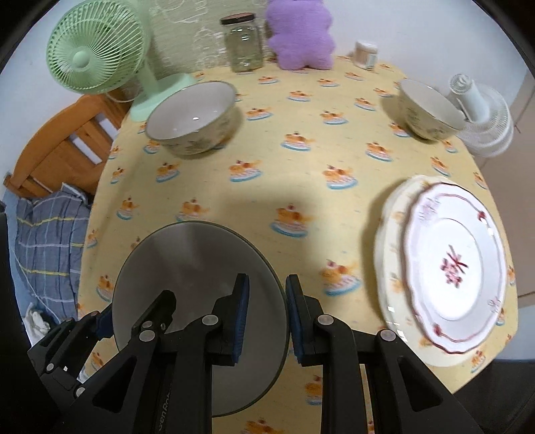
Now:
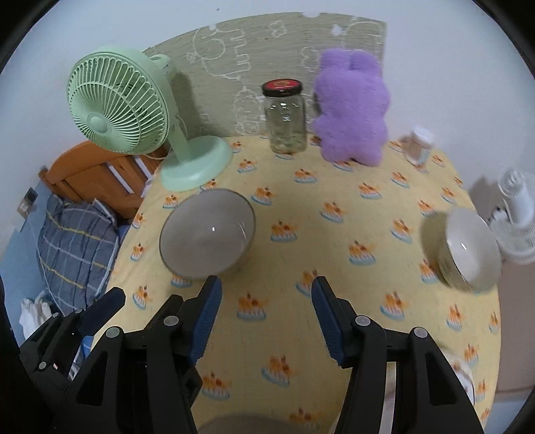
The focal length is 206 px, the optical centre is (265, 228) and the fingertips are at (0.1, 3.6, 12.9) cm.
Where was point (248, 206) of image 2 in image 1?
[226, 84]
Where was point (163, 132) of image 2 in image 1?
[139, 57]
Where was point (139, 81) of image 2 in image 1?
[121, 10]
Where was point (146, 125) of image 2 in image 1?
[126, 49]
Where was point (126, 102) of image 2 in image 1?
[111, 30]
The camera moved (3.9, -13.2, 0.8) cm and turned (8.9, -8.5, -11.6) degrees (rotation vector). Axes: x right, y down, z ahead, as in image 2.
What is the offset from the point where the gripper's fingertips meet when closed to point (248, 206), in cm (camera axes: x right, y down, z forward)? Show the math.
In image 1: (226, 84)
Lens distortion: too large to triangulate
Depth by eye ≈ 24.3 cm
Right of the camera = (x − centre x) × depth ÷ focal length = (248 − 265) × 24.3 ÷ 206 = -2.0 cm
Down from the camera = (y − centre y) × depth ÷ focal length = (206 − 228) × 24.3 ÷ 206 = -2.6 cm
From the fingertips = (right, down, depth) − fingertips = (-2.0, -2.6, 24.3) − (0.1, 3.6, 12.9) = (-2.1, -6.2, 11.4) cm
Between the fingers? no
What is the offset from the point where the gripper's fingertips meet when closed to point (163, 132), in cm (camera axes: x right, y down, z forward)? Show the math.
In image 1: (139, 57)
Lens distortion: too large to triangulate
Depth by eye ≈ 25.3 cm
Right of the camera ≈ -15.2 cm
Down from the camera ≈ -14.3 cm
From the fingertips = (right, down, depth) − fingertips = (-15.2, -14.3, 25.3) − (0.1, 3.6, 12.9) = (-15.3, -17.9, 12.4) cm
Between the fingers? no
